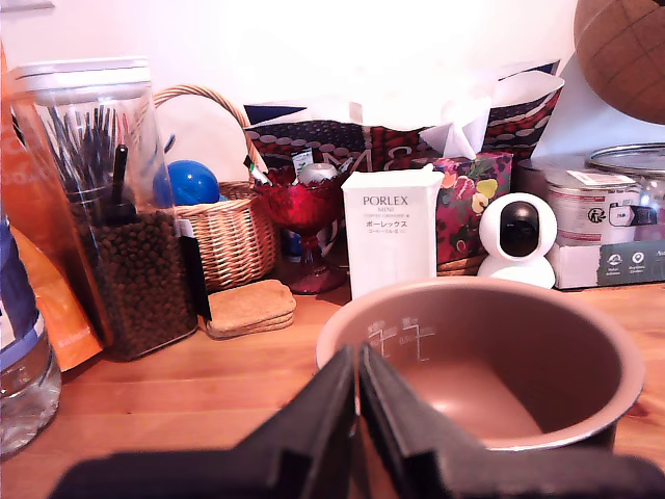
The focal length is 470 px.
Estimate depth: pixel 633,467. I need it in mm.
Answer: 53
Say the depth of pixel 377,409. I need it in mm.
Answer: 94
Check whether pixel 448,477 lies at a greater depth than pixel 377,418.
Answer: No
Pixel 281,418 is how far from the camera? I need it in mm.
Answer: 90
